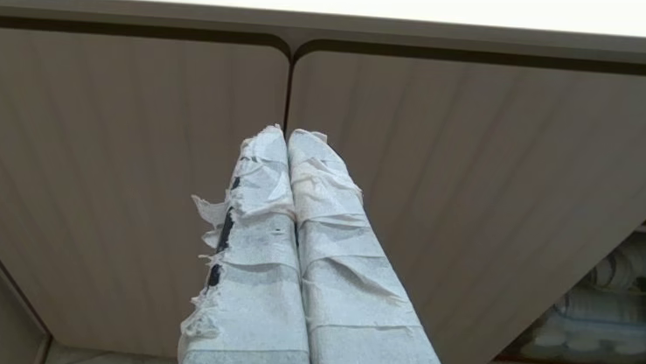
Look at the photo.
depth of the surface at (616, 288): 1129mm
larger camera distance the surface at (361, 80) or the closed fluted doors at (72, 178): the closed fluted doors at (72, 178)
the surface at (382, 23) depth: 469mm
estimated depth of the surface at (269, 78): 514mm
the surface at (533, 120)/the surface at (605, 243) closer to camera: the surface at (533, 120)
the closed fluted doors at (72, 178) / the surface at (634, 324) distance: 972mm
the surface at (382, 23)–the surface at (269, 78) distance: 109mm
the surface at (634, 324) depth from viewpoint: 1090mm
